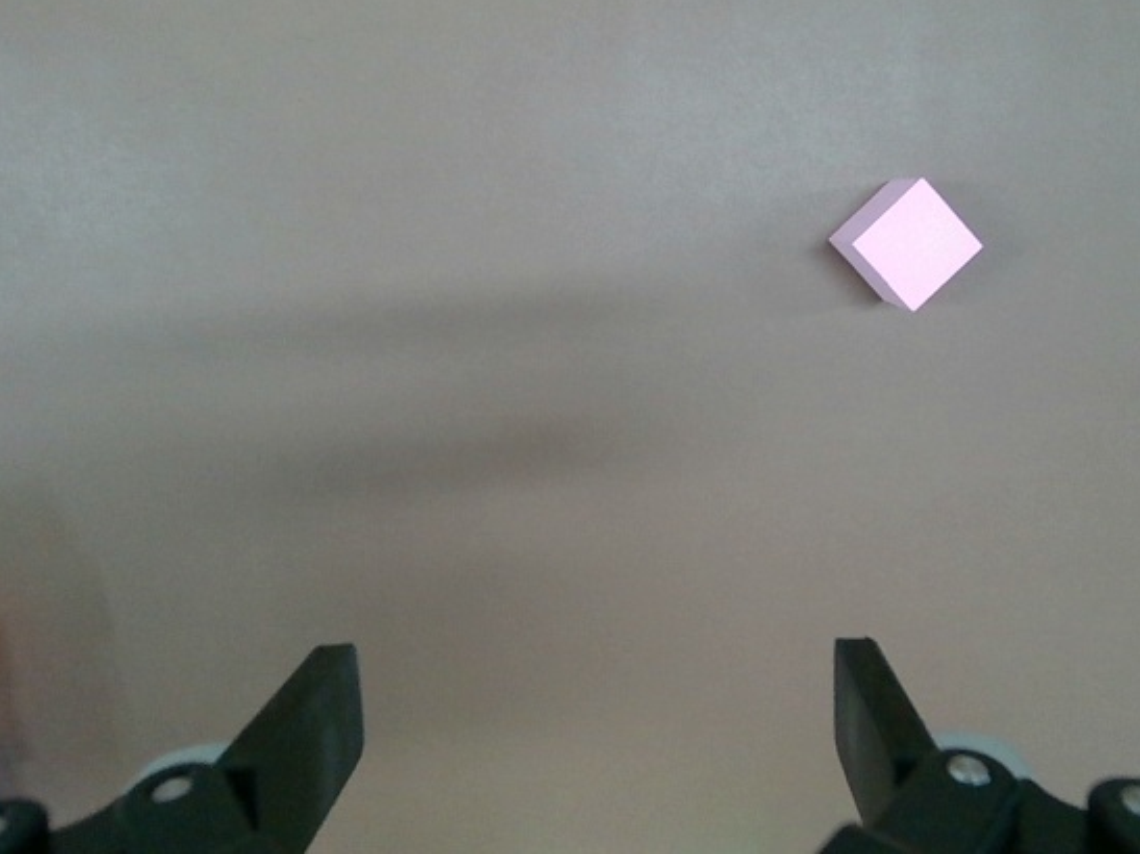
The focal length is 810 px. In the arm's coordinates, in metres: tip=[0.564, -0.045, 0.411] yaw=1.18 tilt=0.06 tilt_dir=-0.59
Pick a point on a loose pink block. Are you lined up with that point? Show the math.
Loose pink block: at (907, 246)
Going straight down, the gripper lands at: (639, 337)
Offset right in the image ~ 0.169 m
Offset up in the image ~ 0.065 m
Image right, in the arm's axes = (cos(yaw), sin(yaw)) = (cos(1.18), sin(1.18)) = (0.381, 0.925)
Image up, in the arm's axes = (-sin(yaw), cos(yaw)) = (-0.925, 0.381)
Move = offset right * image right + offset up * image up = 0.169 * (0.381, 0.925) + 0.065 * (-0.925, 0.381) = (0.004, 0.181) m
Goal = tip + move = (0.564, -0.045) + (0.004, 0.181) = (0.568, 0.136) m
Length of the move = sqrt(0.004**2 + 0.181**2) = 0.181 m
Lined up (within 0.02 m)? 0.181 >= 0.02, so no
